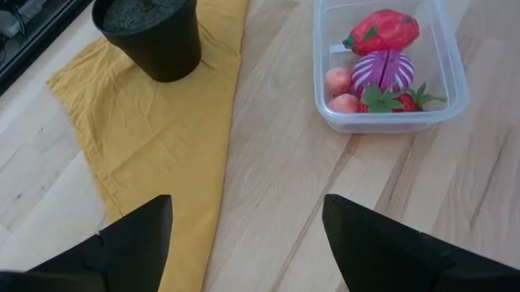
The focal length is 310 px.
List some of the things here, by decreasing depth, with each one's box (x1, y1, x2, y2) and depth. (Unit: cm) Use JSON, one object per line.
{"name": "pink round toy fruit", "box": [325, 68, 352, 96], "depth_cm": 30.8}
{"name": "red toy pepper", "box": [343, 9, 419, 56], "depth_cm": 30.3}
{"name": "pink round toy fruit", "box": [328, 94, 360, 113], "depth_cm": 29.2}
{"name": "purple striped toy onion", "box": [353, 50, 415, 97], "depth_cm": 28.3}

